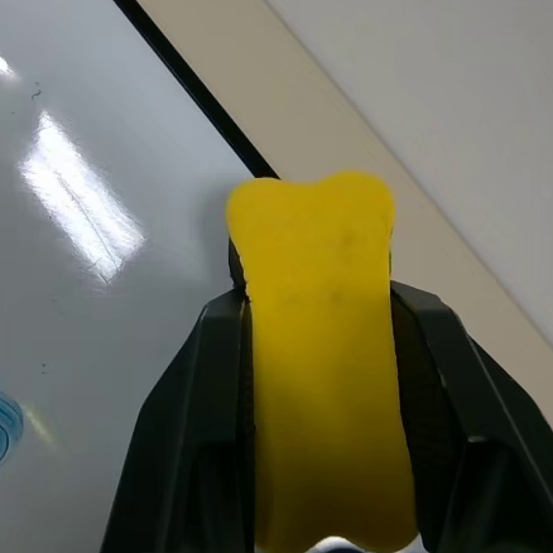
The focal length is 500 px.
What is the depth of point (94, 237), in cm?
10.8
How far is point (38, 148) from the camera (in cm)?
10.8
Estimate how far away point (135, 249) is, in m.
0.110
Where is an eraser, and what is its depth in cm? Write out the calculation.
Pixel: (320, 359)
Edges: (309, 183), (333, 533)
Size in pixels = sqrt((333 - 309)**2 + (533 - 183)**2) = 351 px
Actual size ~ 5.9 cm
Distance = focal length * actual size / size in pixels = 500 * 5.9 / 351 = 8.4 cm
